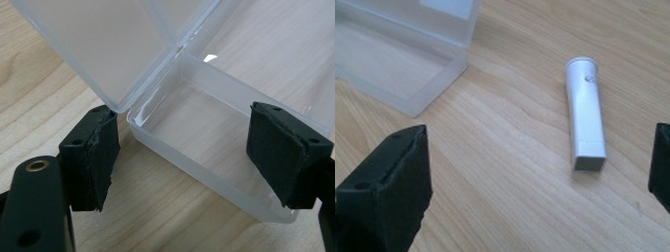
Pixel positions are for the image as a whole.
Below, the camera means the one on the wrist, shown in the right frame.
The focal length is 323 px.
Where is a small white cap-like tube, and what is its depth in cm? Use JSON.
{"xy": [584, 116], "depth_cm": 21.4}
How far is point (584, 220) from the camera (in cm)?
19.0
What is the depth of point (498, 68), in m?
0.28
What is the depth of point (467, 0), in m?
0.26
